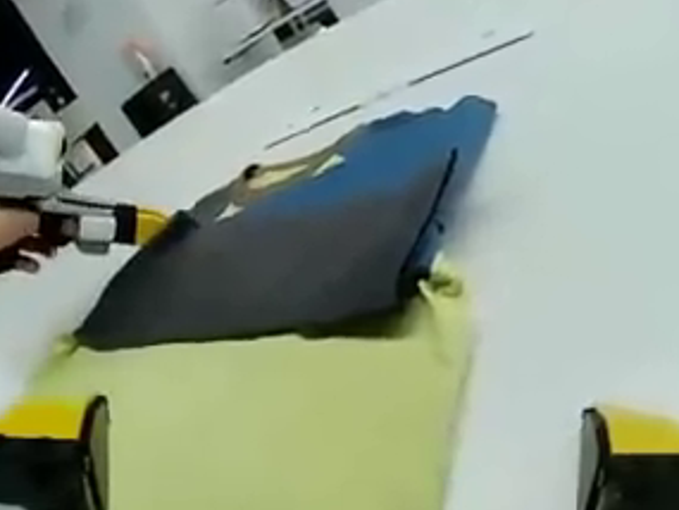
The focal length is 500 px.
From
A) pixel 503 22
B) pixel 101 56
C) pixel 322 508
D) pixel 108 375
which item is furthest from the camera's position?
pixel 101 56

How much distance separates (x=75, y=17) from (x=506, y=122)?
126.22 inches

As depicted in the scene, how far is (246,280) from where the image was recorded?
0.28 meters

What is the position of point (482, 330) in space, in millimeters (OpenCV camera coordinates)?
(49, 27, 168)

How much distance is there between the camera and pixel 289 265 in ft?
0.87

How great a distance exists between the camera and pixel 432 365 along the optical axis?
0.17 m

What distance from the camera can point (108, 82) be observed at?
2809 millimetres

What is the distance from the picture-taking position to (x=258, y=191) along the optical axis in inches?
15.34

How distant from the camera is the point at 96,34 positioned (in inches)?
102.60

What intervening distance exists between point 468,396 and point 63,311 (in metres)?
0.48

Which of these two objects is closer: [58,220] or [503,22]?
[58,220]

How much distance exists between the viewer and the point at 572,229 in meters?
0.17

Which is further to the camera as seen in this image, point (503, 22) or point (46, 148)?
point (503, 22)

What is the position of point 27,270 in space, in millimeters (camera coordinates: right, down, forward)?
(-274, 24, 384)

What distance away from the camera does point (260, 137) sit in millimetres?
565

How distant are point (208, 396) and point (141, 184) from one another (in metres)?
0.63

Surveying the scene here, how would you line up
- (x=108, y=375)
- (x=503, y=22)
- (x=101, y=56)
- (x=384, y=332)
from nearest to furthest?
(x=384, y=332)
(x=108, y=375)
(x=503, y=22)
(x=101, y=56)

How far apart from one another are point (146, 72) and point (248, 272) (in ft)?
9.28

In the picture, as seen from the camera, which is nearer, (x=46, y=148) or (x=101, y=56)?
(x=46, y=148)

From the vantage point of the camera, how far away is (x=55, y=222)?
1.179 ft

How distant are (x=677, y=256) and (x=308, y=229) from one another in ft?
0.64

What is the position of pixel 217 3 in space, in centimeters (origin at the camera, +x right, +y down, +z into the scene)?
(-67.6, -135.9, 244.5)

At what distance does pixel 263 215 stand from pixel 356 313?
0.531 feet
